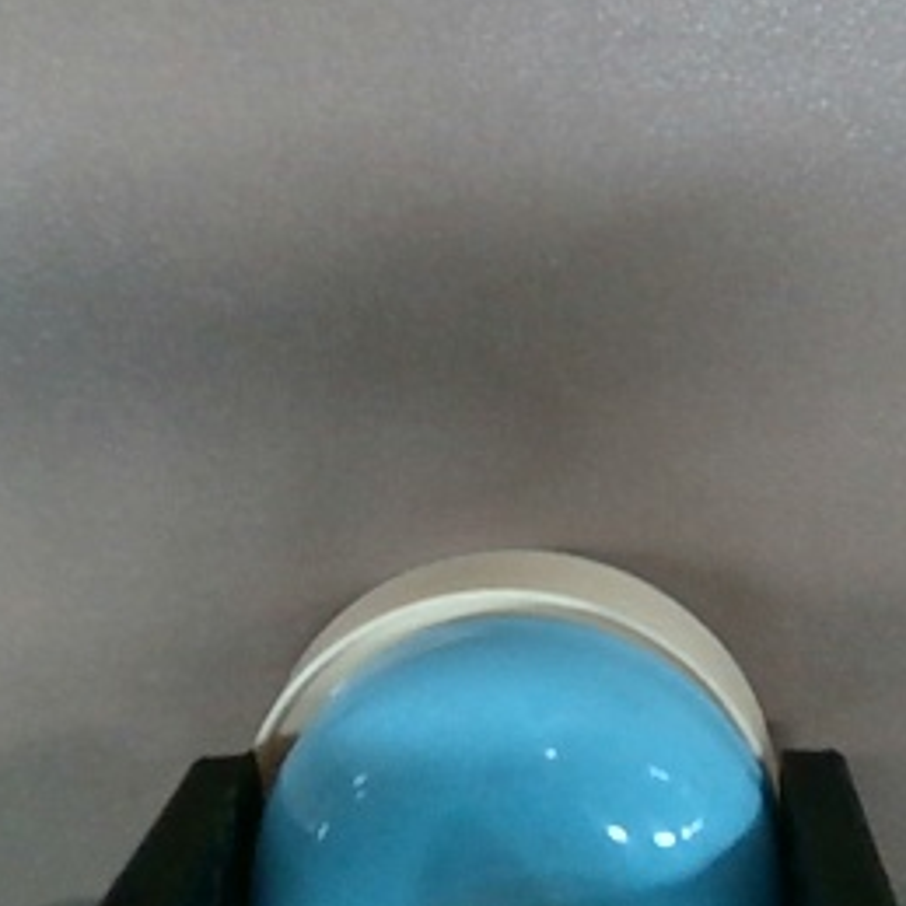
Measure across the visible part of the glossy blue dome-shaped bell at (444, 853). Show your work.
Physical size ≈ 5.2 cm
Opposite edges: (257, 853), (778, 853)
Size in the image = 778 - 257 = 521 px
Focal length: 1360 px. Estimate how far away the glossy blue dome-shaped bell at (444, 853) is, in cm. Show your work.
Distance from the camera = focal length · physical size / size in the image = 1360 · 5.2 / 521 = 13.6 cm
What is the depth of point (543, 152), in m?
0.150
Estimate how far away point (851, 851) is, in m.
0.131
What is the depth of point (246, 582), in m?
0.160
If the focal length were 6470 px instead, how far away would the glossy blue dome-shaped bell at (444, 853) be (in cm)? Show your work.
Distance from the camera = focal length · physical size / size in the image = 6470 · 5.2 / 521 = 64.6 cm
